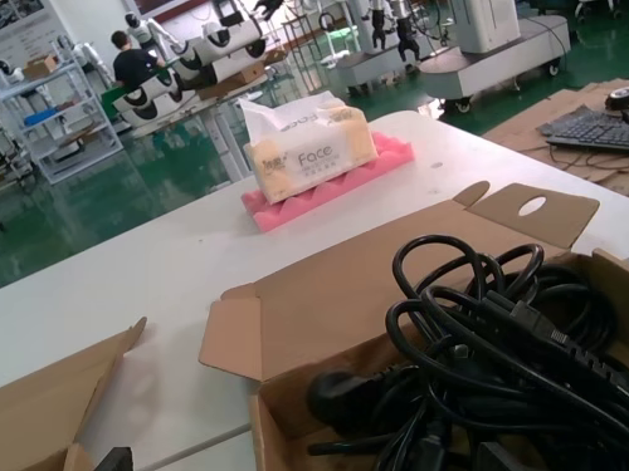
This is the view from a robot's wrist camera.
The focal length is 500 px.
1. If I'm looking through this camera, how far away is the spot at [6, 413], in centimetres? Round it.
Around 46 centimetres.
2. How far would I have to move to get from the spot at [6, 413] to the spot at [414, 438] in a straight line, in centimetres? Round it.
~41 centimetres
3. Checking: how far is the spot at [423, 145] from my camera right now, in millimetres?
719 millimetres.
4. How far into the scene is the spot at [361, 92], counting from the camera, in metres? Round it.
It's about 3.85 metres away.
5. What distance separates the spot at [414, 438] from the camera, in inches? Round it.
10 inches from the camera.
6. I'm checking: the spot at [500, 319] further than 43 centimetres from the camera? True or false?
false
